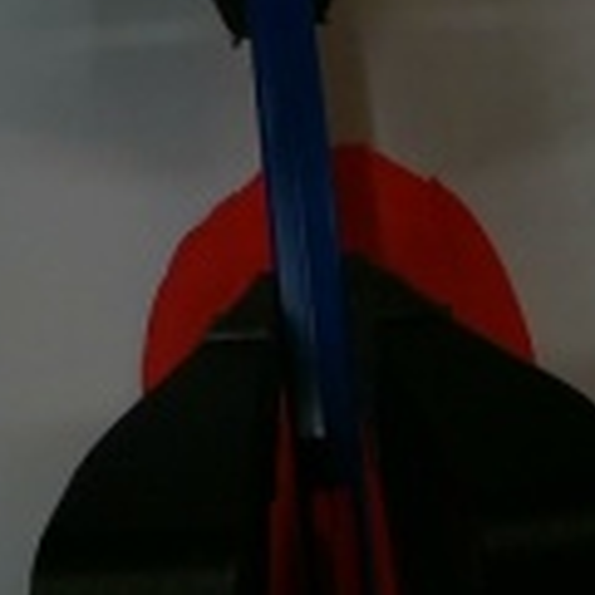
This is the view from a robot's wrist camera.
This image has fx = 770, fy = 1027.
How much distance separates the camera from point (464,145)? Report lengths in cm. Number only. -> 20.9
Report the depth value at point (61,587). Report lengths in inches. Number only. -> 2.9
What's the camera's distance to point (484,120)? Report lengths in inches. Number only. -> 8.3
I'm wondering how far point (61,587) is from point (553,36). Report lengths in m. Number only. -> 0.189
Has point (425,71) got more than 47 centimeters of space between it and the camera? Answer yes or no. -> No.
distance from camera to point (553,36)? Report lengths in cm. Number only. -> 21.7
